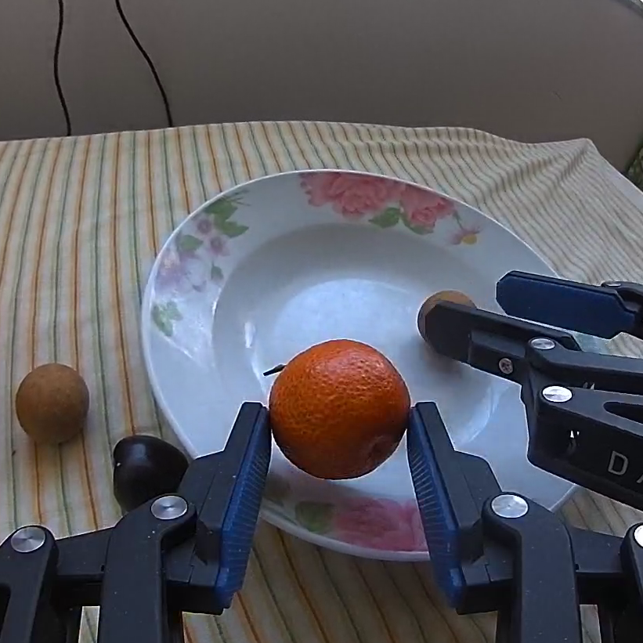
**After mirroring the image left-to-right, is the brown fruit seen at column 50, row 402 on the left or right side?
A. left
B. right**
B

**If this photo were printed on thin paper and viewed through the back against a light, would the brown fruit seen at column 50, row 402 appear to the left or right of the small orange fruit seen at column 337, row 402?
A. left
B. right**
B

